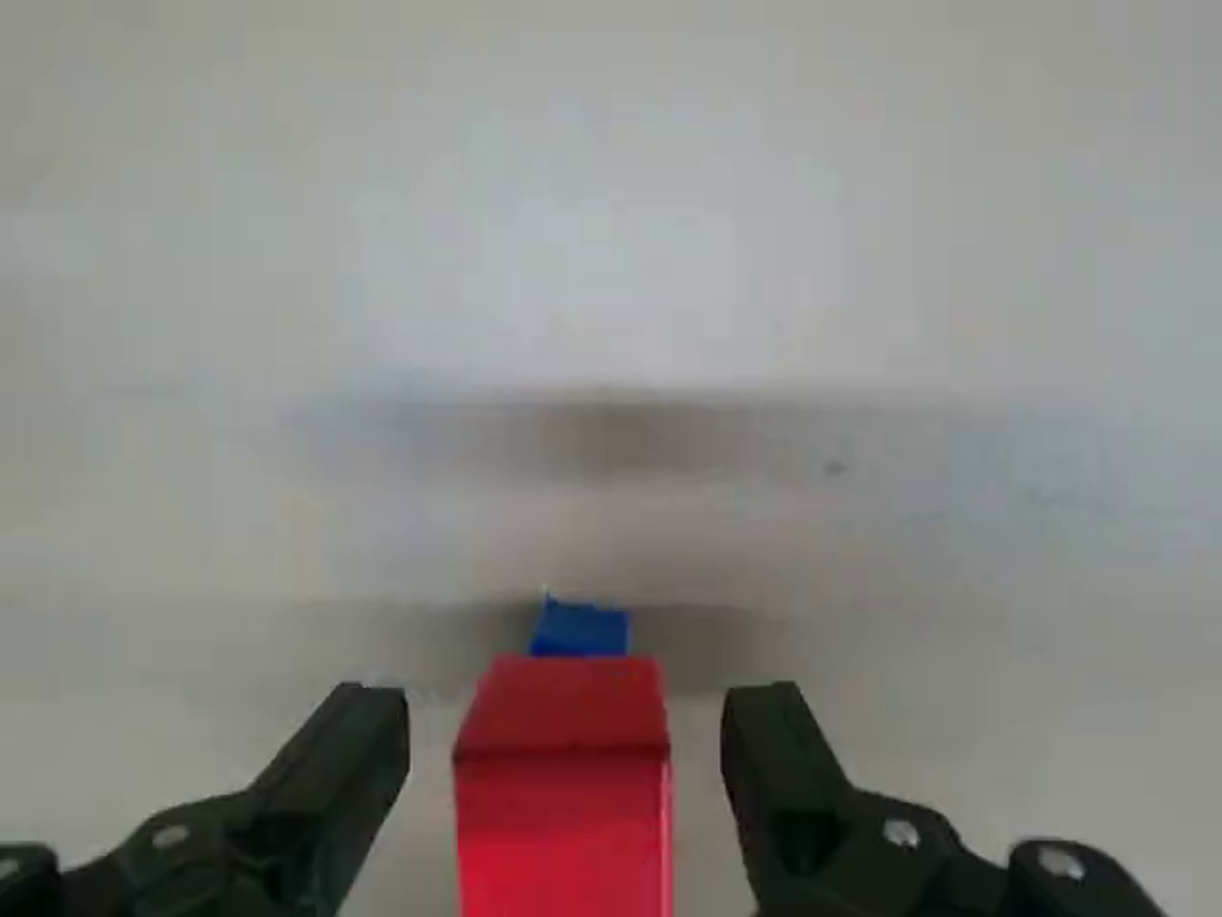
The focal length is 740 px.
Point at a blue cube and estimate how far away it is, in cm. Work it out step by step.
Location: (577, 627)
Edge pixels: (535, 625), (631, 625)
Apparent size = 631 − 535 = 96 px
Physical size ≈ 3.3 cm
Distance from the camera = focal length × physical size ÷ apparent size = 740 × 3.3 ÷ 96 = 25.4 cm
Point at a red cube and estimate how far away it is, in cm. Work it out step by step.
Location: (564, 784)
Edge pixels: (453, 785), (671, 785)
Apparent size = 671 − 453 = 218 px
Physical size ≈ 4.7 cm
Distance from the camera = focal length × physical size ÷ apparent size = 740 × 4.7 ÷ 218 = 16.0 cm
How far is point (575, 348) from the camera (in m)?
0.254
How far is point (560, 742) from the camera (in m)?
0.161
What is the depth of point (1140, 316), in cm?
25.1
